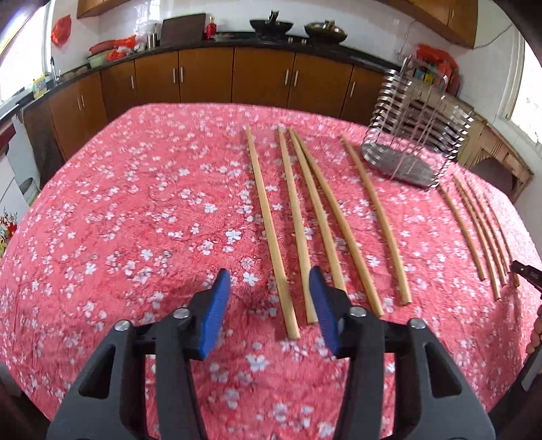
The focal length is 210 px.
The estimated depth of point (258, 272) from the camera is 0.139 m.
Between point (300, 262) and point (150, 321), the one more in the foreground is point (150, 321).
Point (191, 257) has a depth from the camera of 0.140 m.
Of point (159, 102) and point (112, 145), the shallower in depth is point (112, 145).
